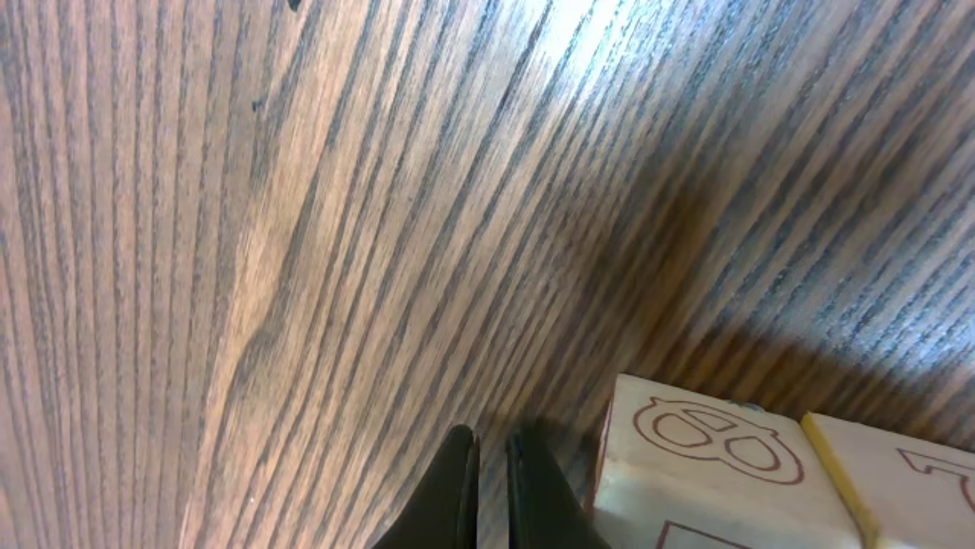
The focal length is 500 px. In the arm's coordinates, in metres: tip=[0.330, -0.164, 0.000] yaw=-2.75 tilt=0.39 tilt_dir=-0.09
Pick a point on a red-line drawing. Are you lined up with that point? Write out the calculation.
Red-line drawing: at (722, 427)
Spot straight below the gripper: (498, 429)
Gap right in the picture ≈ 0.040 m
Gap up in the picture ≈ 0.016 m
Picture right, in the arm's axes = (cos(yaw), sin(yaw)) = (cos(-2.75), sin(-2.75)) = (-0.924, -0.382)
Picture up, in the arm's axes = (-sin(yaw), cos(yaw)) = (0.382, -0.924)
Move = gap right × picture right + gap up × picture up = 0.040 × (-0.924, -0.382) + 0.016 × (0.382, -0.924) = (-0.031, -0.030) m
Target = tip + move = (0.330, -0.164) + (-0.031, -0.030) = (0.299, -0.194) m
Length of the move = √((-0.031)² + (-0.030)²) = 0.043 m
Lined up (within 0.02 m)? 0.043 ≥ 0.02, so no
